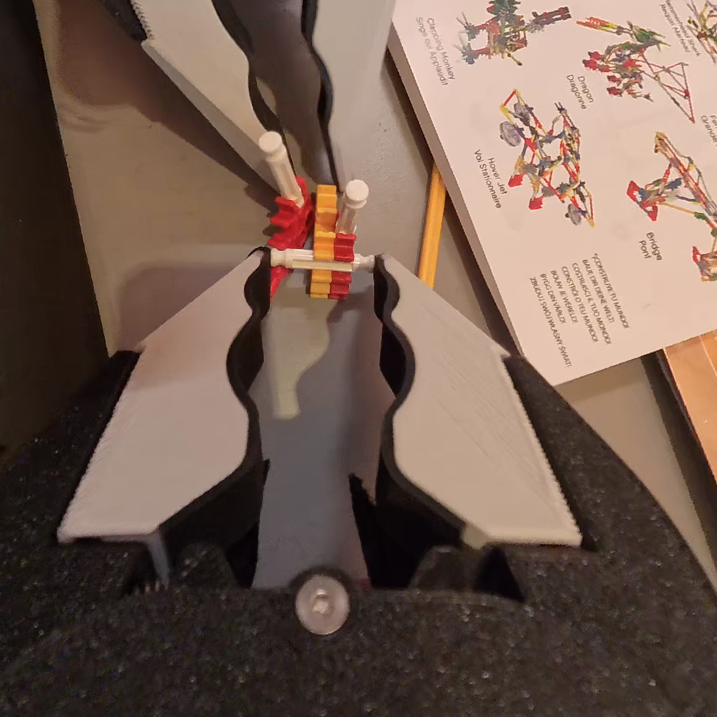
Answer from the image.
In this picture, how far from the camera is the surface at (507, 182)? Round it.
16 cm
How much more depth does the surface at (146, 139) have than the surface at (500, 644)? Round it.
10 cm
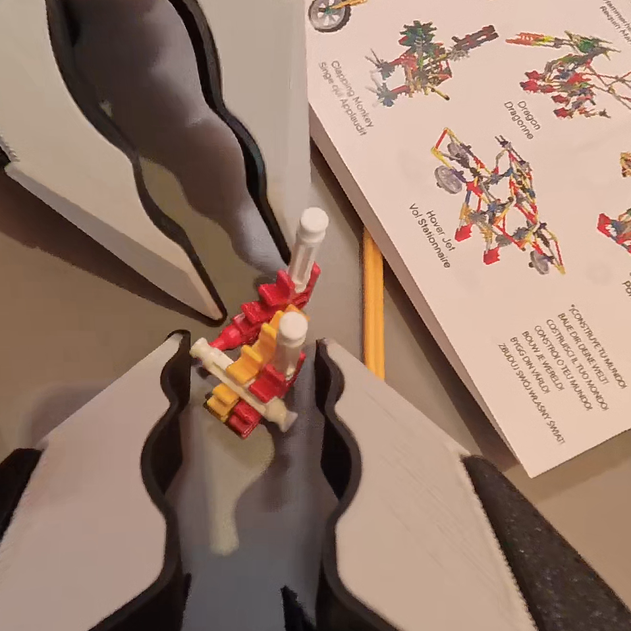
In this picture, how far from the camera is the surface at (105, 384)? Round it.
14 cm
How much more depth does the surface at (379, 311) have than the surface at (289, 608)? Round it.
3 cm
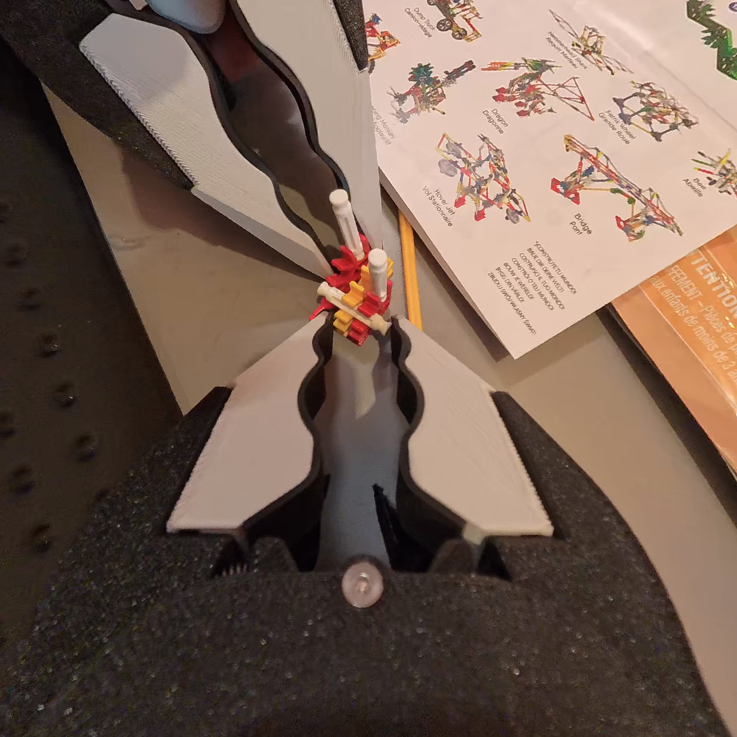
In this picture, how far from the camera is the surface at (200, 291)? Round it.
16 cm
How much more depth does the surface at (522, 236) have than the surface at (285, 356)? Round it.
4 cm
